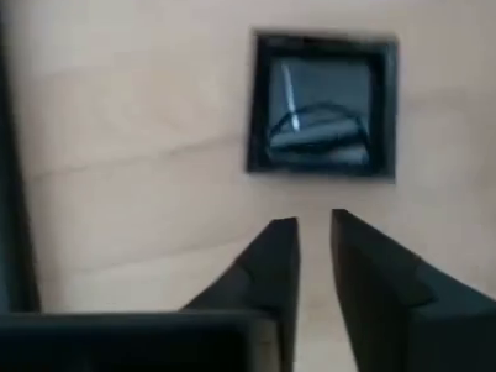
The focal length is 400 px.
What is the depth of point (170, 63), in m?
0.181
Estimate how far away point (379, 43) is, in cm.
18.1
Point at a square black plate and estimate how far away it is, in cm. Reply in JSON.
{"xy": [333, 69], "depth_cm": 18.1}
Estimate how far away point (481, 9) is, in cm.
18.3
